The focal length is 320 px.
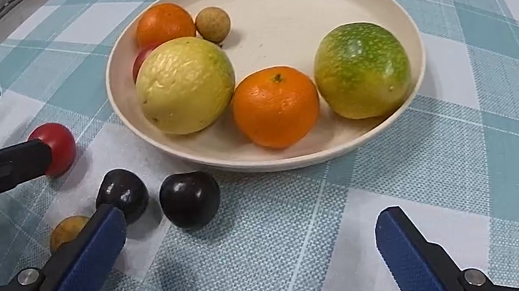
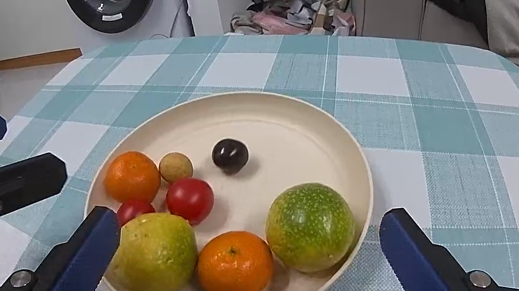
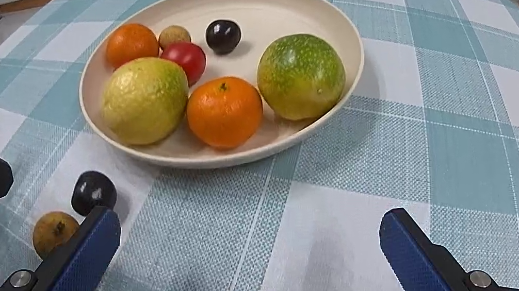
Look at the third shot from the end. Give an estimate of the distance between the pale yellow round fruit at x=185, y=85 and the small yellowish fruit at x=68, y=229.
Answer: roughly 8.3 cm
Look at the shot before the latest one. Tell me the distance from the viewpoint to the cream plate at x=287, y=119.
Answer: It's 26.1 cm away.
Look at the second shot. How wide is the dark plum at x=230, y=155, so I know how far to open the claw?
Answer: The dark plum at x=230, y=155: about 2.6 cm.
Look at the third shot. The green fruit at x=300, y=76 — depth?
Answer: Looks like 15.1 cm.
